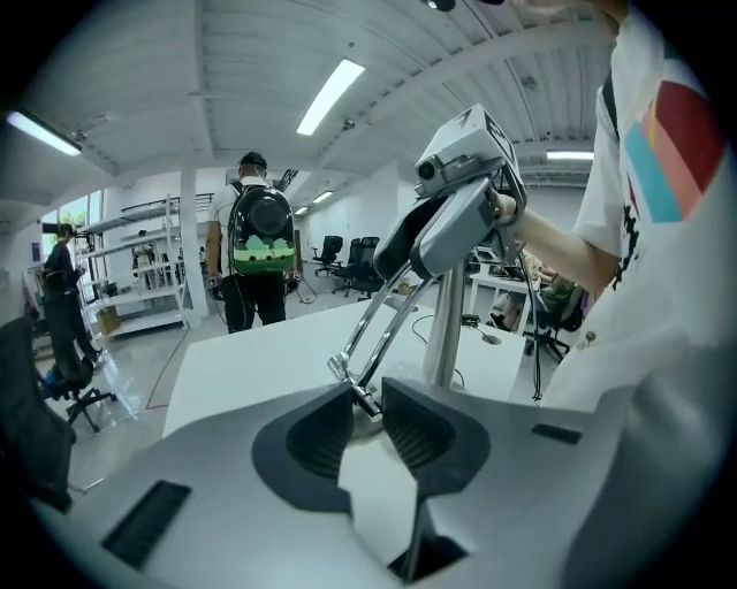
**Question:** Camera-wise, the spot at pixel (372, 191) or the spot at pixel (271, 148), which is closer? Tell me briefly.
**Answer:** That would be the spot at pixel (271, 148).

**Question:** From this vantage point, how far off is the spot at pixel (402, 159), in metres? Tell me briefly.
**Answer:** Somewhere near 3.07 m.

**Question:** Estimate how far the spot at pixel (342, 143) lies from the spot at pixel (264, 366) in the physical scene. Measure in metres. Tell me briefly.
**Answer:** 3.20 m

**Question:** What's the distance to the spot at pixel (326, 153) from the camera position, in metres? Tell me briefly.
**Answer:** Around 2.65 m.

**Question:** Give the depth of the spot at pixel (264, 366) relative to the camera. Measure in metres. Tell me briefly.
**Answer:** It's roughly 0.38 m from the lens.

